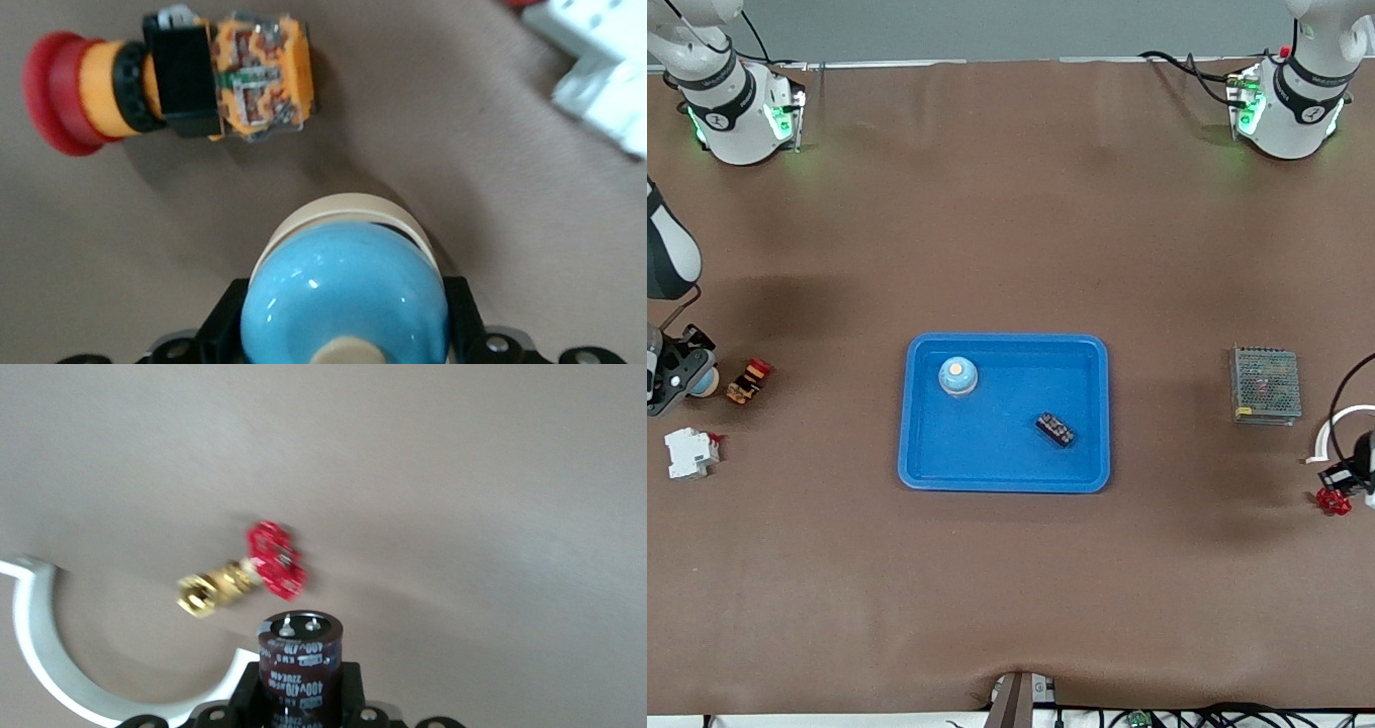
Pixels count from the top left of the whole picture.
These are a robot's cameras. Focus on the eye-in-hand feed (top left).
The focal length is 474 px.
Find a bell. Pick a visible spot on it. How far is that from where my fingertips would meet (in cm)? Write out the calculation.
Where the fingertips would meet: at (349, 297), depth: about 16.4 cm
Bell: at (343, 318), depth: about 11.4 cm
Ahead = object depth - fingertip depth = 11.4 - 16.4 = -5.0 cm
Right of the fingertips: about 0.2 cm
Down from the fingertips: about -1.3 cm
Total distance = sqrt(ahead^2 + right^2 + down^2) = sqrt((-5.0)^2 + 0.2^2 + (-1.3)^2) = 5.2 cm
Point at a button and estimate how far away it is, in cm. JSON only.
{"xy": [170, 84], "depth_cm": 13.1}
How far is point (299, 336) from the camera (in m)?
0.114
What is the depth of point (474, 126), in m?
0.155
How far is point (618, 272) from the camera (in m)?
0.159
